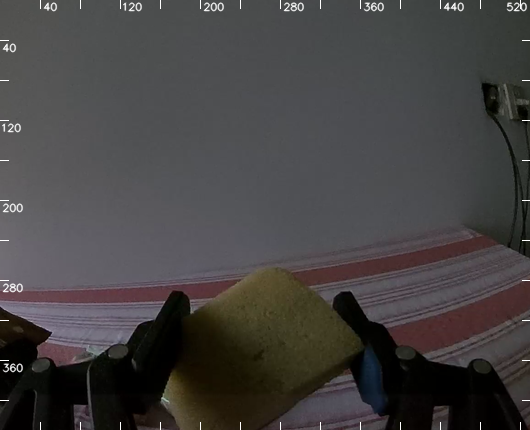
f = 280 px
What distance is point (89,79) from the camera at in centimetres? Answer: 35.6 centimeters
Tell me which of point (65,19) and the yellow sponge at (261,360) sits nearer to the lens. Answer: The yellow sponge at (261,360)
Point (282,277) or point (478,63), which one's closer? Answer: Point (282,277)
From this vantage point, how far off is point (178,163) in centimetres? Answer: 40.0 centimeters
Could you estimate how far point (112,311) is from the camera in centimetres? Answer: 34.7 centimeters
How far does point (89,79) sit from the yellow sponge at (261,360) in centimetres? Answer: 47.7 centimeters
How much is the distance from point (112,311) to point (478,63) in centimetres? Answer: 77.9 centimeters
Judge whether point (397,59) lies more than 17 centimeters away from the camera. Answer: Yep
